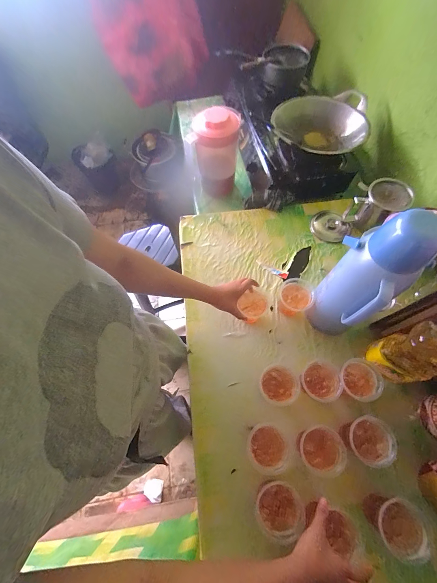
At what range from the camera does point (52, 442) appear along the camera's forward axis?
183 millimetres

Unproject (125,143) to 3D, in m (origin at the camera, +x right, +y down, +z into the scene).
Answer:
(-0.682, -1.091, 1.826)

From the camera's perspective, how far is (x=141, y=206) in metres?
1.944

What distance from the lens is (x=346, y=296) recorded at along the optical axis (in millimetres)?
556

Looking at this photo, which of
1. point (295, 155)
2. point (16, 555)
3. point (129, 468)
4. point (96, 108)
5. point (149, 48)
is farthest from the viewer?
point (96, 108)

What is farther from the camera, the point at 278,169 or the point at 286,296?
the point at 278,169

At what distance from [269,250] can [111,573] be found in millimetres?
756

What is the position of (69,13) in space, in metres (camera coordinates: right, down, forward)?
(-0.757, -1.406, 1.257)

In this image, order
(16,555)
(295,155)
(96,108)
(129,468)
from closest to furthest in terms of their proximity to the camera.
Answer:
(16,555) → (129,468) → (295,155) → (96,108)

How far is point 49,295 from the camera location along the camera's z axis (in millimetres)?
204

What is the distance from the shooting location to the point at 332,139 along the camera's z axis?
0.949 metres

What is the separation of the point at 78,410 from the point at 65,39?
6.491 ft

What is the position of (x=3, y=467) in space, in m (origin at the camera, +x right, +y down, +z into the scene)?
(-0.132, 0.108, 0.153)

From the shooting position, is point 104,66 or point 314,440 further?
point 104,66

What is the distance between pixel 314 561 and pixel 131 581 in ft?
0.907

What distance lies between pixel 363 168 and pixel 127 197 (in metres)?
1.557

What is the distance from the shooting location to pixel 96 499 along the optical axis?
45.23 inches

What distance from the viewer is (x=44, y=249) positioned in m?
0.215

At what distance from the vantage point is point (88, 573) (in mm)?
248

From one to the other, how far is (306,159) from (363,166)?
343mm

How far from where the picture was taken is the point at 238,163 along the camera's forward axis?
1.089 meters

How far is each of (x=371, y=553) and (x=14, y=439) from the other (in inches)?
27.82
